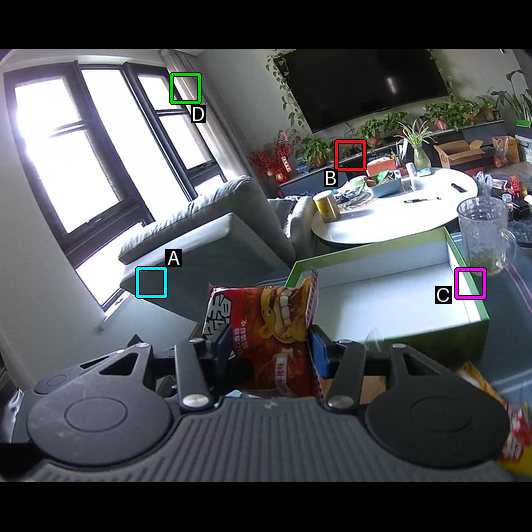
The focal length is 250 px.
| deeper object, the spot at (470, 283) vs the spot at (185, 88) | The spot at (185, 88) |
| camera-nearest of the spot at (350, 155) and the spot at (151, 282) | The spot at (151, 282) |
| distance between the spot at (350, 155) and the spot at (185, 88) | 176.0 cm |
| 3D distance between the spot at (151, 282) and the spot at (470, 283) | 82.6 cm |
